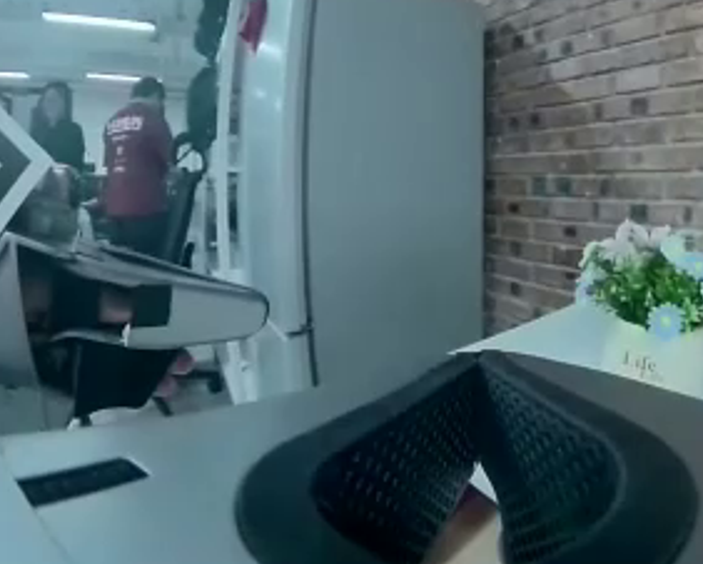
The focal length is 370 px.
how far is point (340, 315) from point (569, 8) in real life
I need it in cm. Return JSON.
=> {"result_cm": 89.0}
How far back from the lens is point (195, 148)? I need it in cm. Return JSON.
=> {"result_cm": 159.6}
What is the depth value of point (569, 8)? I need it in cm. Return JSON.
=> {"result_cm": 61.4}
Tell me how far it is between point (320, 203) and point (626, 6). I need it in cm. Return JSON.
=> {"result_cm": 78.2}
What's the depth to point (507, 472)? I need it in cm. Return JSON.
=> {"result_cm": 9.5}
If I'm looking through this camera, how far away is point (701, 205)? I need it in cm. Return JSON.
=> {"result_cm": 48.4}
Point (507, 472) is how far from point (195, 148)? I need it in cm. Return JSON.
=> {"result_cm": 176.2}
